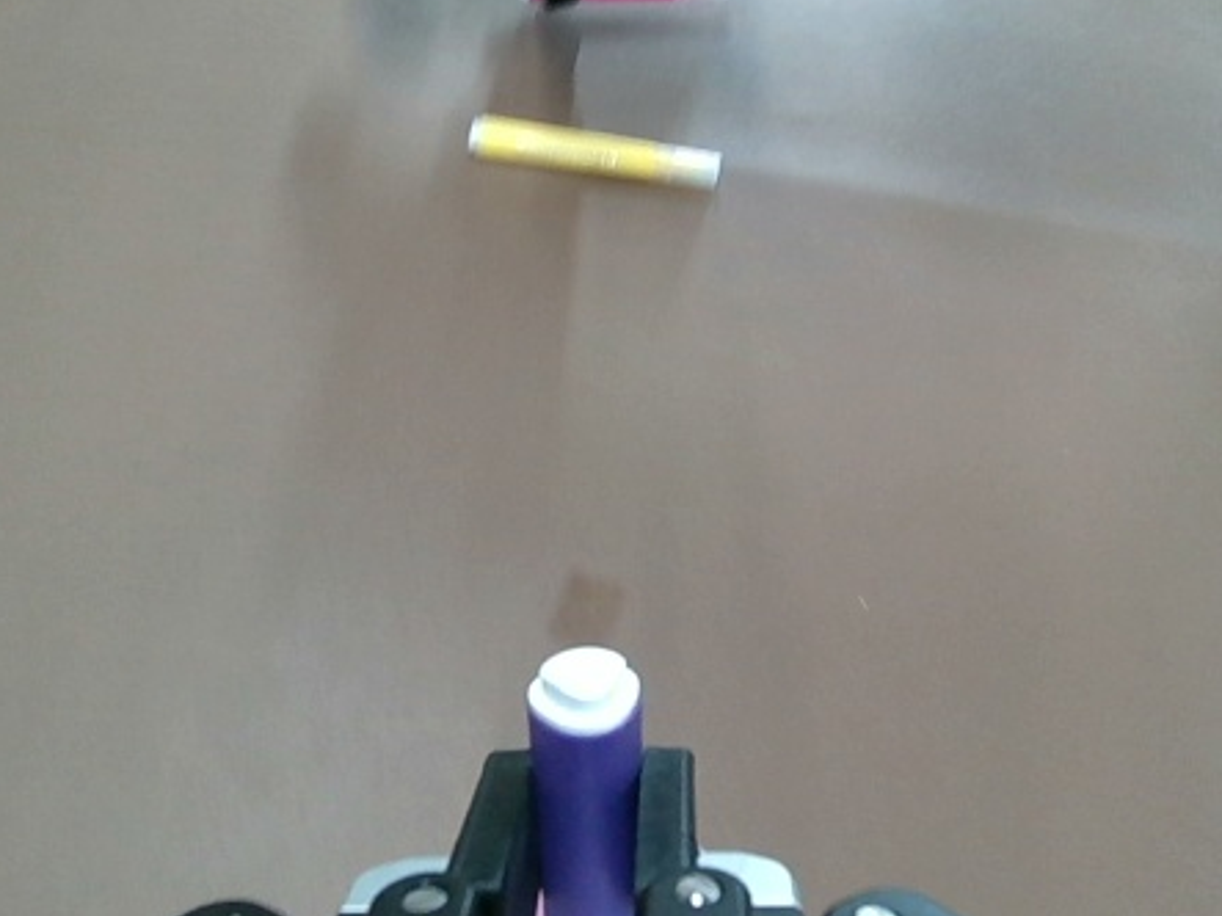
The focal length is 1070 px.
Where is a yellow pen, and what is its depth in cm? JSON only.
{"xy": [497, 136], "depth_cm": 58.1}
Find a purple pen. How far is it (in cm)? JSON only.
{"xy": [583, 702], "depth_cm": 13.9}
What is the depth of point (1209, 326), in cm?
60.2
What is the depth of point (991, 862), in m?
0.40
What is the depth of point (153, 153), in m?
0.54
